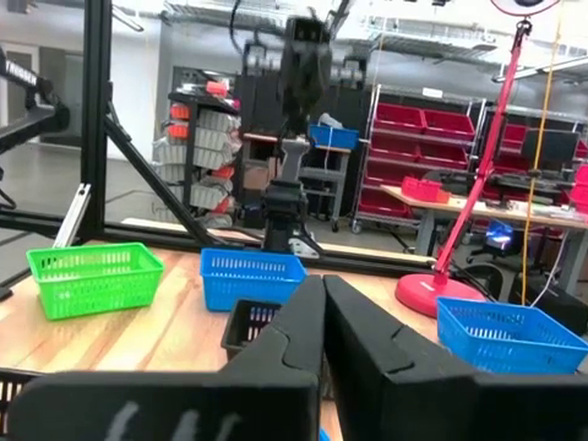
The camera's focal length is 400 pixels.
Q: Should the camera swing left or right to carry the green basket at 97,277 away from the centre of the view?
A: right
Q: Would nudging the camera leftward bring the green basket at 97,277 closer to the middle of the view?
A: yes
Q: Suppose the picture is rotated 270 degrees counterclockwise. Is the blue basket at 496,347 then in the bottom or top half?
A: bottom
